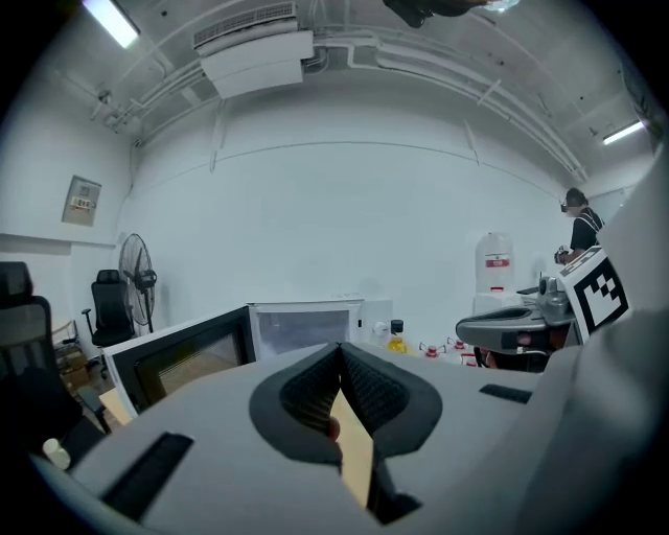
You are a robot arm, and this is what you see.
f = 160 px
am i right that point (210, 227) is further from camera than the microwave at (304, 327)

Yes

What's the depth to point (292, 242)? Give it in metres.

1.08 metres

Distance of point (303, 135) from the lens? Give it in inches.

43 inches

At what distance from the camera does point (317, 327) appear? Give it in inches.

28 inches

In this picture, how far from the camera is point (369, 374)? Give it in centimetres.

8 centimetres

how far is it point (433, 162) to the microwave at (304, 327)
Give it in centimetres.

160 centimetres

